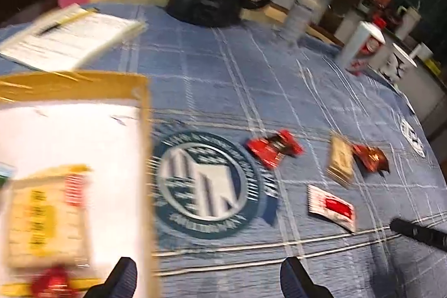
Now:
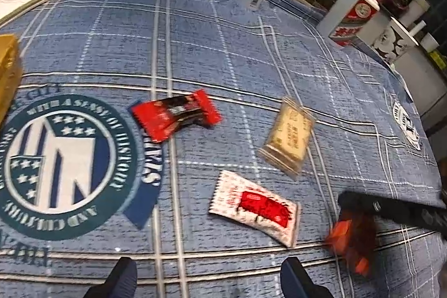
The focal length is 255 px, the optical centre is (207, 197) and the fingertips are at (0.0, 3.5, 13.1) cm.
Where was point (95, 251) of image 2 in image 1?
[249, 243]
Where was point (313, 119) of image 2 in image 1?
[351, 144]
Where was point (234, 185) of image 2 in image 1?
[318, 194]
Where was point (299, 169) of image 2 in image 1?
[350, 181]
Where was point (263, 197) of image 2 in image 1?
[336, 201]
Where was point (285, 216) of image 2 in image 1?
[349, 212]
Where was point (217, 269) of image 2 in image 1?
[319, 249]
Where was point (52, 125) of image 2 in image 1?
[190, 154]
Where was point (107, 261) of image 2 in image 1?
[258, 249]
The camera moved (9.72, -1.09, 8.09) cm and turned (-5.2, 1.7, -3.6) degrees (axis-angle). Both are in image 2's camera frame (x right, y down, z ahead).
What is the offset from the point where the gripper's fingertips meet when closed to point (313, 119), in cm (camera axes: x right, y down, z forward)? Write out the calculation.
In image 1: (351, 144)
Lens distortion: too large to triangulate
Depth by eye ≈ 25.1 cm
Right of the camera ≈ 11.5 cm
Down from the camera ≈ -8.6 cm
Offset = (right, down, depth) - fingertips = (11.5, -8.6, 25.1) - (0.0, 3.5, 13.1) = (11.5, -12.1, 12.0) cm
Between the fingers? no
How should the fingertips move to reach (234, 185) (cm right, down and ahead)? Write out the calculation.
In image 1: (318, 194)
Lens distortion: too large to triangulate
Depth by eye ≈ 18.7 cm
Right of the camera = (x - centre x) × depth / focal length = (234 - 207) × 18.7 / 255 = 2.0 cm
Down from the camera = (y - centre y) × depth / focal length = (185 - 197) × 18.7 / 255 = -0.9 cm
Offset = (right, down, depth) - fingertips = (2.0, -0.9, 18.7) - (0.0, 3.5, 13.1) = (2.0, -4.4, 5.6) cm
Between the fingers? no
